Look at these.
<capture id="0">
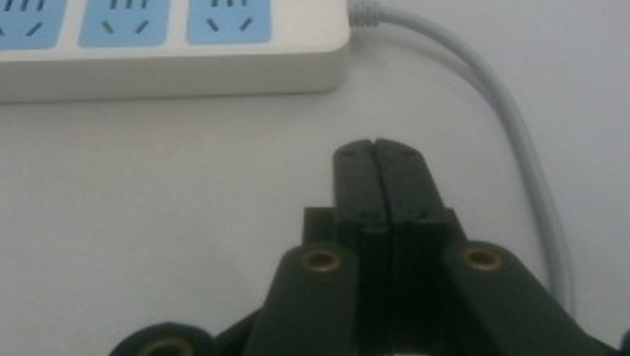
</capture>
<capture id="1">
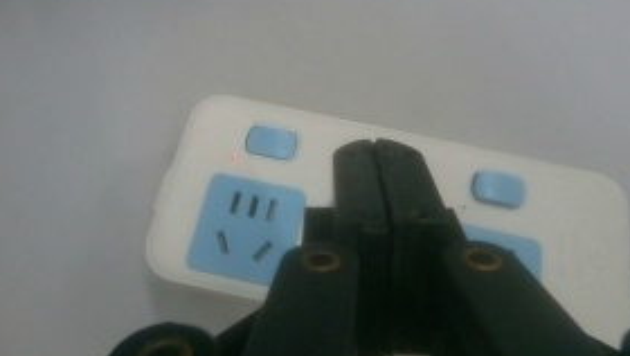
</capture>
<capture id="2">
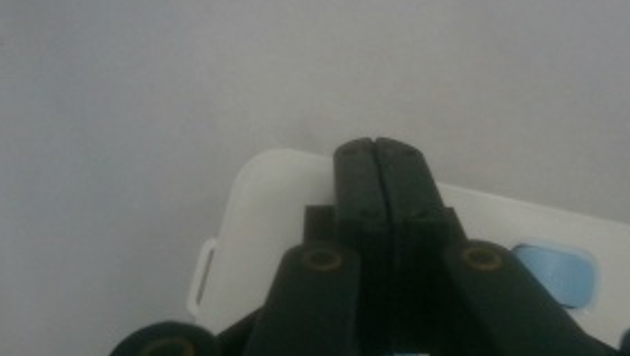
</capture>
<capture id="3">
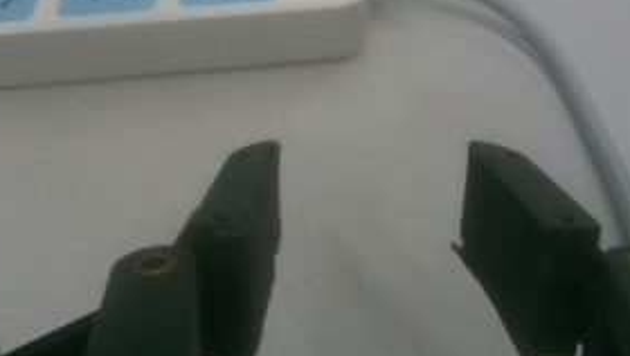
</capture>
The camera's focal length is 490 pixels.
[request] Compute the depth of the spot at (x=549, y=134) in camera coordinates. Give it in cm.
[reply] 17.6 cm
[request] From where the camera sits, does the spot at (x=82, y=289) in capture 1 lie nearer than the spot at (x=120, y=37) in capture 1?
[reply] Yep
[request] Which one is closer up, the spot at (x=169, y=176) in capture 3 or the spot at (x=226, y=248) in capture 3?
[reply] The spot at (x=226, y=248) in capture 3
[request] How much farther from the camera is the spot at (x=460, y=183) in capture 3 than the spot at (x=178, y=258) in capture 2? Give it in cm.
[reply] 2.6 cm
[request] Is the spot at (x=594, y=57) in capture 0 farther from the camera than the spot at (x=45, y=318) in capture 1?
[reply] Yep
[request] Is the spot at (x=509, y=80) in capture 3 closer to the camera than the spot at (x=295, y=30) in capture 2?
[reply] Nope
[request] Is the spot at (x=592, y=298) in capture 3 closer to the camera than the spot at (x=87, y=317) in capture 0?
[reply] Yep
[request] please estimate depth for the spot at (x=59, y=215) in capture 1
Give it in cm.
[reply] 19.6 cm
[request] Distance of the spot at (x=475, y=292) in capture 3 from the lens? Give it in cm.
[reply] 15.1 cm
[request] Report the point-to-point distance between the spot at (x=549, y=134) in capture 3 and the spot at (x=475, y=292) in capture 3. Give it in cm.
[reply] 6.8 cm
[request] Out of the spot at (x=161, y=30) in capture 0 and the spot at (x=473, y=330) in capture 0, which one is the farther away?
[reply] The spot at (x=161, y=30) in capture 0
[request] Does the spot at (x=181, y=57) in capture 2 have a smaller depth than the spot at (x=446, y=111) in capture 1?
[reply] Yep
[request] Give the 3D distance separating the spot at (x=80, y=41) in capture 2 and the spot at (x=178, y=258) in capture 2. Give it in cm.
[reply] 7.5 cm
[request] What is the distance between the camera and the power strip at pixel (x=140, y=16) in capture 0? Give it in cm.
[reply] 20.1 cm
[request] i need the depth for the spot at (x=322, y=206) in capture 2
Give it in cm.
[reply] 10.9 cm
